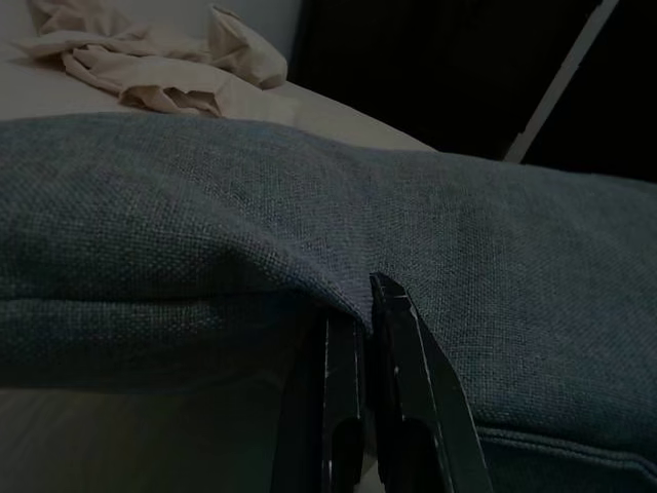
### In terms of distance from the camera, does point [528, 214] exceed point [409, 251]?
yes

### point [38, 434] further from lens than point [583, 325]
yes

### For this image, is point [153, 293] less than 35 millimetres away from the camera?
no

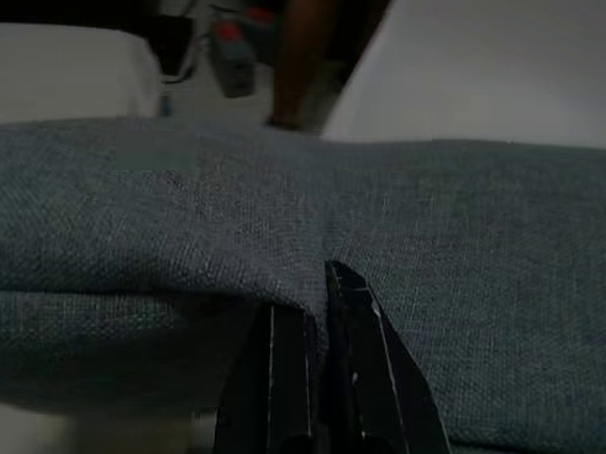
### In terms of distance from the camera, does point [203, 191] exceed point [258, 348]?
yes

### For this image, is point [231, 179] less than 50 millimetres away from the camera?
no

